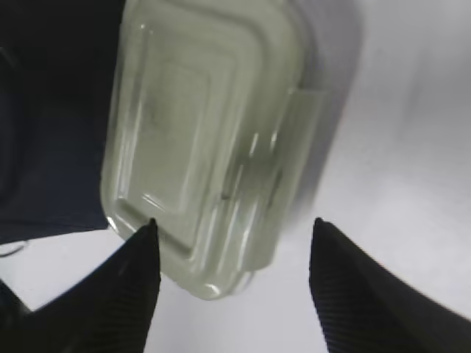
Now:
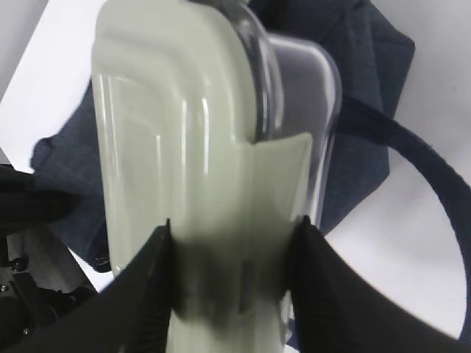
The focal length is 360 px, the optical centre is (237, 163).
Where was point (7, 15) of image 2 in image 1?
out of view
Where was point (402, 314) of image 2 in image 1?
on the gripper
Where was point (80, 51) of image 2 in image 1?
out of view
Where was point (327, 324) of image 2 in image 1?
on the gripper
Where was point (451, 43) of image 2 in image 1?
out of view
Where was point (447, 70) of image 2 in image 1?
out of view
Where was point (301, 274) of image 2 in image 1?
on the gripper
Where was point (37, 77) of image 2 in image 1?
out of view
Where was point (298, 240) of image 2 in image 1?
on the gripper
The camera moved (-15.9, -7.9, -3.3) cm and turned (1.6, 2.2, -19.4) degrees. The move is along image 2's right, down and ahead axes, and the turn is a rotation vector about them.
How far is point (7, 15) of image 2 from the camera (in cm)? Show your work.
In image 1: out of view, so can't triangulate
Depth ~ 58.5 cm
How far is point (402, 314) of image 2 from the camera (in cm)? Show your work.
In image 1: it moves with the camera, so can't triangulate
Depth ~ 7.0 cm
